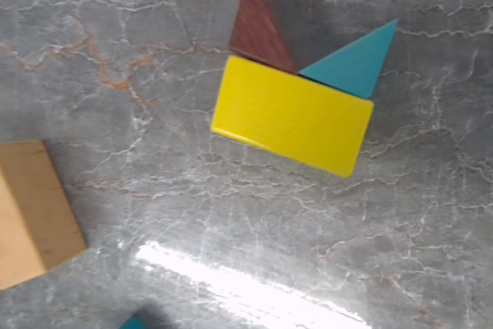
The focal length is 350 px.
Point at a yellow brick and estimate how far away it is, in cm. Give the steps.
Location: (277, 112)
Edges: (219, 92), (362, 140)
Size in the image = √((362 − 219)² + (140 − 92)²) = 151 px
True size ≈ 5.9 cm
Distance = focal length × true size ÷ size in the image = 350 × 5.9 ÷ 151 = 13.7 cm
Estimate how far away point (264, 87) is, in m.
0.138
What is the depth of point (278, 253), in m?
0.178
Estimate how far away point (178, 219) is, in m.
0.182
